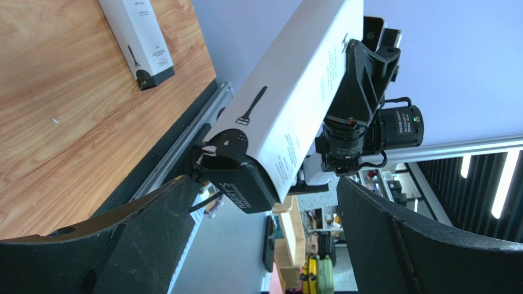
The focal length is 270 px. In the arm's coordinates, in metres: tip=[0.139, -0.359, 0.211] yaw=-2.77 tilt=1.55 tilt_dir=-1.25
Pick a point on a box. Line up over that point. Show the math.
Box: at (129, 13)
Spot straight below the gripper: (263, 183)
Error right in the image ~ -0.027 m
Error up in the image ~ 0.238 m
Image right, in the arm's axes = (cos(yaw), sin(yaw)) = (cos(-2.77), sin(-2.77)) = (-0.932, -0.363)
Image up, in the arm's axes = (-sin(yaw), cos(yaw)) = (0.363, -0.932)
Move = error right * image right + error up * image up = -0.027 * (-0.932, -0.363) + 0.238 * (0.363, -0.932) = (0.112, -0.212) m
Target = tip + move = (0.139, -0.359) + (0.112, -0.212) = (0.251, -0.571) m
Length of the move = sqrt(0.112**2 + (-0.212)**2) = 0.240 m
Already lined up (within 0.02 m)? 0.240 >= 0.02, so no
